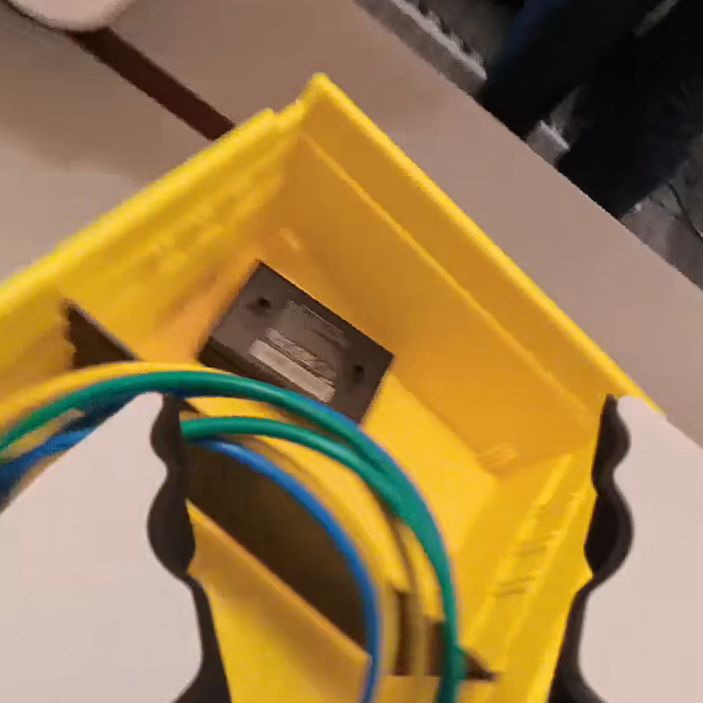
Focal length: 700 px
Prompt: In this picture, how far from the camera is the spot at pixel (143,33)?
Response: 16.2in

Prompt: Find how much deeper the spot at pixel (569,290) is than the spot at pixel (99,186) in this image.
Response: 4.6in

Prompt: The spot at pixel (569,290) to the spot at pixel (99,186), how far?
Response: 11.7in

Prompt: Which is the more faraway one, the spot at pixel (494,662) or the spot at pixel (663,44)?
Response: The spot at pixel (663,44)

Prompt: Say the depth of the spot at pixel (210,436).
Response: 8.8in

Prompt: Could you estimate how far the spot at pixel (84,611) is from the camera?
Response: 3.1in

